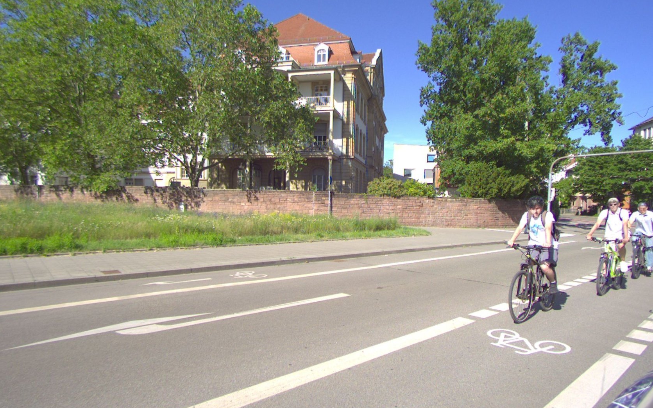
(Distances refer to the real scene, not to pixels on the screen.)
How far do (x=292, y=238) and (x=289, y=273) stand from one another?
5.78 m

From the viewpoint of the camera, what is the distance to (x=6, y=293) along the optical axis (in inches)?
256

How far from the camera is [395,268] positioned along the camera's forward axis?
10.3m

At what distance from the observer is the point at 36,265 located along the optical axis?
27.2 ft

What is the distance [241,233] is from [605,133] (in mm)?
29787

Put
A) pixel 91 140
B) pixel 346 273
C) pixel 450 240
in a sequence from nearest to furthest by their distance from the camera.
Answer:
pixel 346 273, pixel 450 240, pixel 91 140

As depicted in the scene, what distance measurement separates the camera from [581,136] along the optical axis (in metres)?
31.1

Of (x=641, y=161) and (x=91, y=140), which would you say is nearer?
(x=91, y=140)

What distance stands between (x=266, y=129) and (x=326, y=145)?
45.0 ft

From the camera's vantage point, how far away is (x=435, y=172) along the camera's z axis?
74.6 meters

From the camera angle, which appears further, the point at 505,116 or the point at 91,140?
the point at 505,116

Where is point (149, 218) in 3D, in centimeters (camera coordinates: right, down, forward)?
(-722, 55, 1557)

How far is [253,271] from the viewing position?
9350 mm

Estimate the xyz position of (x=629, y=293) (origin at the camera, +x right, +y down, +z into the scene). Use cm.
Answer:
(576, 165, 756)

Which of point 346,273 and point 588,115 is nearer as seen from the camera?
point 346,273

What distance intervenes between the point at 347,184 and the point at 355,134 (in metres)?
5.28

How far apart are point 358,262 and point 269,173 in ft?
109

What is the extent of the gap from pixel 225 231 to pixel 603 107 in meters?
28.5

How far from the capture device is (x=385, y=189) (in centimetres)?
2876

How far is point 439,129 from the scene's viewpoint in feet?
127

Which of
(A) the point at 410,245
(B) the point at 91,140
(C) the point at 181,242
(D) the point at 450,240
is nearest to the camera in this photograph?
(C) the point at 181,242

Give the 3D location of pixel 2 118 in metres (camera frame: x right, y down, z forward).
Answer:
(-26.51, -6.75, 31.02)

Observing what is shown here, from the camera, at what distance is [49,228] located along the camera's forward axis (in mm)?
11298
